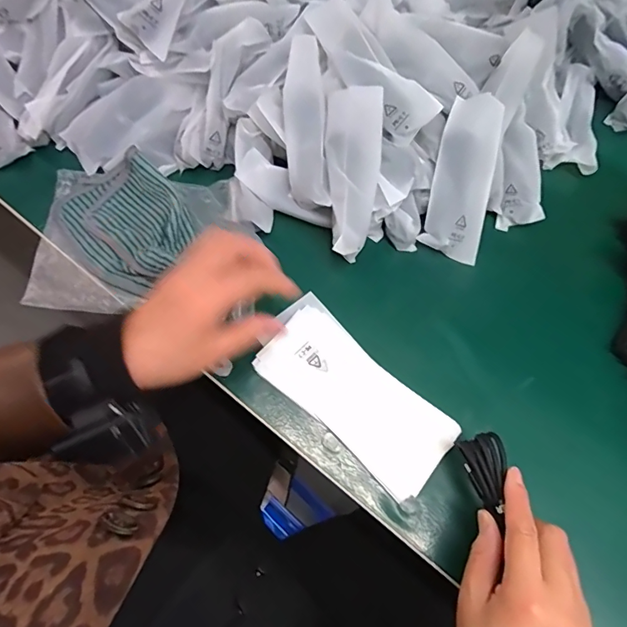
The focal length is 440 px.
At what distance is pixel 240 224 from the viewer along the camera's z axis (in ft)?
1.433

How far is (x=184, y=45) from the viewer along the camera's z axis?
44.8cm

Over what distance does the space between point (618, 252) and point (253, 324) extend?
392 mm

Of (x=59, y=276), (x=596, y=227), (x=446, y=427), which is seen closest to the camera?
(x=446, y=427)

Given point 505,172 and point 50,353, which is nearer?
point 50,353

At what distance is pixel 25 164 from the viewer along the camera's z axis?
0.463 meters

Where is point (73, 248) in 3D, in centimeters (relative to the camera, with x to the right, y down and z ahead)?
(-23.0, -6.3, 42.6)

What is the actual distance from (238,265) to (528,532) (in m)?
0.265

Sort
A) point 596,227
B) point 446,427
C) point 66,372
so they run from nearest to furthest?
point 66,372 < point 446,427 < point 596,227

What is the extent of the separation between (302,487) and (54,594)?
715mm

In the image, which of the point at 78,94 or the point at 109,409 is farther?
the point at 78,94

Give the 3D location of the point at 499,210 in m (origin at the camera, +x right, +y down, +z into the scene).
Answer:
(0.191, -0.105, 0.456)

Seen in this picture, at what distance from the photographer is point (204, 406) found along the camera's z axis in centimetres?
50.0

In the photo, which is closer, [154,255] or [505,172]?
[154,255]

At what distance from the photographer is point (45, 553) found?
0.616ft

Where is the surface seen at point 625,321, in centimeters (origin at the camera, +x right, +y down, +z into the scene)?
(29.9, 0.8, 42.5)

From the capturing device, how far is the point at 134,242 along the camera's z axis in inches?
17.05

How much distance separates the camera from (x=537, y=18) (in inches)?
17.56

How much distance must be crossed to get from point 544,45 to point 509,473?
16.42 inches

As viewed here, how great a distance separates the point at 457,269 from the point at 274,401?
229 mm

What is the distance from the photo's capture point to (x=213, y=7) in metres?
0.436

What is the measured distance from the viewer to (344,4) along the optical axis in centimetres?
42.2

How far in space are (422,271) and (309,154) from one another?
16.4 cm
